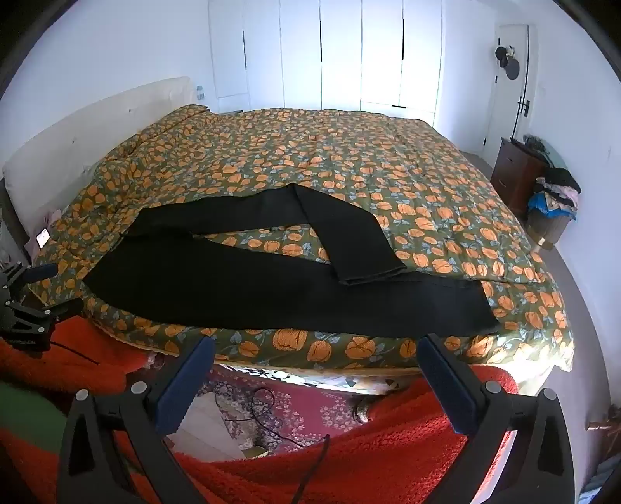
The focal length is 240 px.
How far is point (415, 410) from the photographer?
204mm

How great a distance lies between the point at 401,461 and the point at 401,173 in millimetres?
813

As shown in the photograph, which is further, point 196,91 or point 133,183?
point 196,91

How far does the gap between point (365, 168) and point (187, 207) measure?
0.602 meters

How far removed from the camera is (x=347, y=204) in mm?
575

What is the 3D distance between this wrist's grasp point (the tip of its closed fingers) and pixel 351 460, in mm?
154

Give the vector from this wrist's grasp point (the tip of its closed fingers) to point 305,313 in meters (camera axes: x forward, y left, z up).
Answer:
(0.226, 0.014, -0.034)

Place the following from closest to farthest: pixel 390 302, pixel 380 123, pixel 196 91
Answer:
1. pixel 390 302
2. pixel 380 123
3. pixel 196 91

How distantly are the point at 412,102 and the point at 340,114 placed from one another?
112.5cm

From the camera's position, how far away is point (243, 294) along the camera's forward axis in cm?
40.0

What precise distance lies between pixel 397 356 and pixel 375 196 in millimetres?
451

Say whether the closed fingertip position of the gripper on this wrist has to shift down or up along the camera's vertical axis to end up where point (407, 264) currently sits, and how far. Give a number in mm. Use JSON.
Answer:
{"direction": "up", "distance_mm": 40}

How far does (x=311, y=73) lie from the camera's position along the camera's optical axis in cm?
177.6

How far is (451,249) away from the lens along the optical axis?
18.88 inches

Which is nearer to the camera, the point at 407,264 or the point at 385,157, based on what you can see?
the point at 407,264

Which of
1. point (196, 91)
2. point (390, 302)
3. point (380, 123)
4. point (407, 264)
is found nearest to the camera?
point (390, 302)

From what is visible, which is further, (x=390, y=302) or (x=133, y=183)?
(x=133, y=183)

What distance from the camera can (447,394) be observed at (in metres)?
0.074

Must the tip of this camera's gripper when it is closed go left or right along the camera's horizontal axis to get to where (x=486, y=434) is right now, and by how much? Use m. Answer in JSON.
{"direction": "right", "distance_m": 0.047}

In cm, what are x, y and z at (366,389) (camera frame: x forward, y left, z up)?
(41.0, -10.0, -23.7)

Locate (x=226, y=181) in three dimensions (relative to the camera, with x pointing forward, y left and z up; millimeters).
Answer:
(753, 305, 296)

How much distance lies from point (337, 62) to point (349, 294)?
2377mm

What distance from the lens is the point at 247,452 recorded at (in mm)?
559

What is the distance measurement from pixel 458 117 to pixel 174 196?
303.5cm

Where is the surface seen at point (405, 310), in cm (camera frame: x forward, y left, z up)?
(35.3, -14.4, -7.0)

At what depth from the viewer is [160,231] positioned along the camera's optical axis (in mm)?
544

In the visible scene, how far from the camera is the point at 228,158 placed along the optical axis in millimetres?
896
